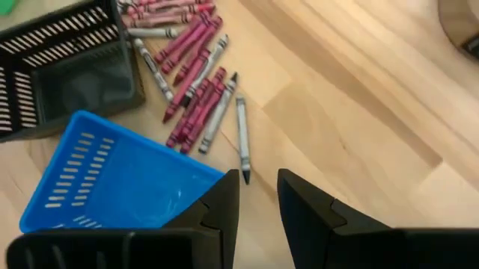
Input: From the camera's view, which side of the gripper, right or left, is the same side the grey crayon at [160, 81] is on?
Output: left
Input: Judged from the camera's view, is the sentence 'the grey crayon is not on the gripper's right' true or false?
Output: true
